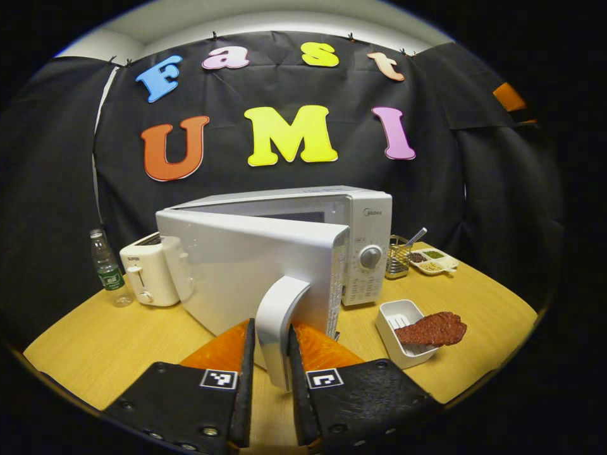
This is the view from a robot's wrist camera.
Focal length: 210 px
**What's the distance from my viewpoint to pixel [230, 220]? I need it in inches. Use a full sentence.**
Pixel [230, 220] appears at a camera distance of 6.5in.

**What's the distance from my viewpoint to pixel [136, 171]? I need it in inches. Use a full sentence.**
Pixel [136, 171] appears at a camera distance of 22.2in.

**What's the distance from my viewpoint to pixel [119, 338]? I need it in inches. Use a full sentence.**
Pixel [119, 338] appears at a camera distance of 7.9in.

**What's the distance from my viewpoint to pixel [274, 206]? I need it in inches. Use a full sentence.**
Pixel [274, 206] appears at a camera distance of 11.7in.

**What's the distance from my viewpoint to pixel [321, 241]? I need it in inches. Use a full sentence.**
Pixel [321, 241] appears at a camera distance of 4.6in.

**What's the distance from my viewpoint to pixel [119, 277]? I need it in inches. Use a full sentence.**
Pixel [119, 277] appears at a camera distance of 11.7in.

